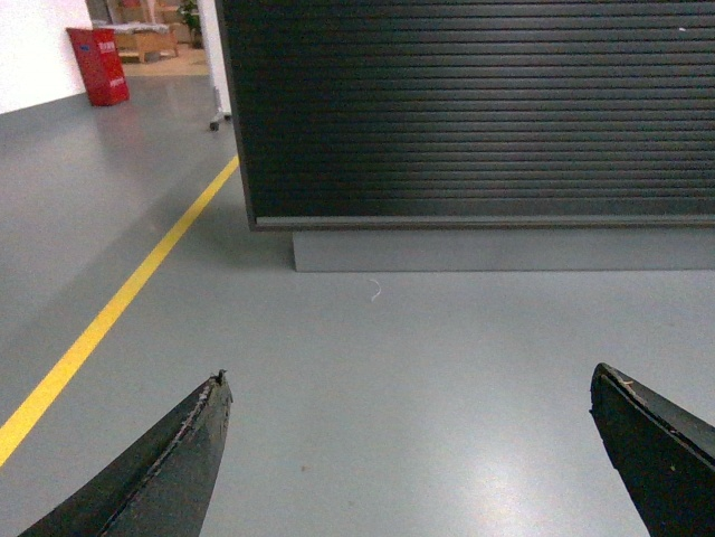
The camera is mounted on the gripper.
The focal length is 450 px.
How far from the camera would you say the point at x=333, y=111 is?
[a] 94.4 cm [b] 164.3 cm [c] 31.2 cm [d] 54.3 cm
a
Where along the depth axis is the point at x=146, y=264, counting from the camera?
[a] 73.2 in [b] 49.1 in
b
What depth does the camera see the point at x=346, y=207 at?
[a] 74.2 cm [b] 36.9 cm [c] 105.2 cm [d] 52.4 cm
c
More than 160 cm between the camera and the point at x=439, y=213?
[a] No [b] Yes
a
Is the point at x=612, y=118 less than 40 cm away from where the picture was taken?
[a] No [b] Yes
a
